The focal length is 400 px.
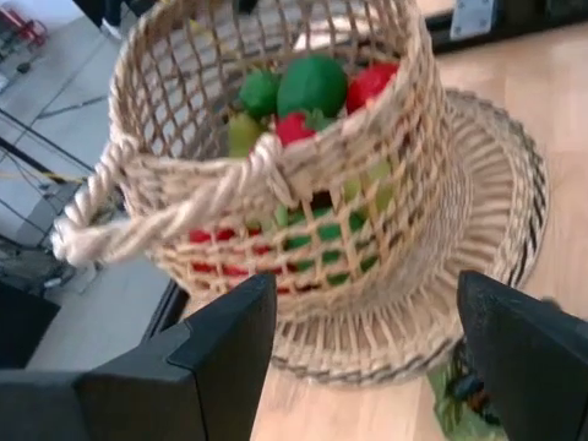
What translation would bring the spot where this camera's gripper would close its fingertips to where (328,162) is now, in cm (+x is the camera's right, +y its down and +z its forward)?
(0.0, -5.3, 11.7)

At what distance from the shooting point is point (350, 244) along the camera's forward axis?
262mm

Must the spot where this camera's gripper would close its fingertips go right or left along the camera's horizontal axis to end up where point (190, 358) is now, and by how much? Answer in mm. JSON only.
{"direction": "left", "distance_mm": 36}

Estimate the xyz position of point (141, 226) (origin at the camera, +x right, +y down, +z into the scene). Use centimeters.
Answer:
(-5.0, 0.2, 13.6)

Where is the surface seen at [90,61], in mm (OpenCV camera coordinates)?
(-2289, -1792, 4690)

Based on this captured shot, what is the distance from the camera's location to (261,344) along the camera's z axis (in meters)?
0.091

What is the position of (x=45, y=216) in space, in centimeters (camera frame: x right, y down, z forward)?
(-159.8, -2.7, 270.7)

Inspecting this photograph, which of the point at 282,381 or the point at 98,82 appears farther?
the point at 98,82

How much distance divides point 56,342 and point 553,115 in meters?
2.386

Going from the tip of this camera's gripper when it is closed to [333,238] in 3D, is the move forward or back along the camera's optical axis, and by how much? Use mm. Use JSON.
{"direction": "forward", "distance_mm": 155}

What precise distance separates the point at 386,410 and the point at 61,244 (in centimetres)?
26.4

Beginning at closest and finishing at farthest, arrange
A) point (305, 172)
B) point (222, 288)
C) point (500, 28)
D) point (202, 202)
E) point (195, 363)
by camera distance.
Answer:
point (195, 363), point (202, 202), point (305, 172), point (222, 288), point (500, 28)

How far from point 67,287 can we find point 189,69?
7.657ft

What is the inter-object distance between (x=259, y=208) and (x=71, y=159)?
352.6 centimetres

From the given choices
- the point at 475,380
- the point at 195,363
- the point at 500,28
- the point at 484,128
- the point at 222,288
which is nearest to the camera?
the point at 195,363

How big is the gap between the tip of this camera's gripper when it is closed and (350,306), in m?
0.272

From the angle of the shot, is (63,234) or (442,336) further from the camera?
(442,336)

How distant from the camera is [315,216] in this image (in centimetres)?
25.3

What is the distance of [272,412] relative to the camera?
0.356 m

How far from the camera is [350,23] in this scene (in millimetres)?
377

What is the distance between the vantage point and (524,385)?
72 mm

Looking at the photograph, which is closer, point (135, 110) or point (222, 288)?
point (222, 288)

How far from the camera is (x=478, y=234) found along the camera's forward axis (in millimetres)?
344

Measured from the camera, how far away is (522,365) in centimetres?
7.2

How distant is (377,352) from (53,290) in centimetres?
255.3

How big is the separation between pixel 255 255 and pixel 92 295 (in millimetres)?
2216

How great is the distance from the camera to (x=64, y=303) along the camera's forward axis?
7.514 ft
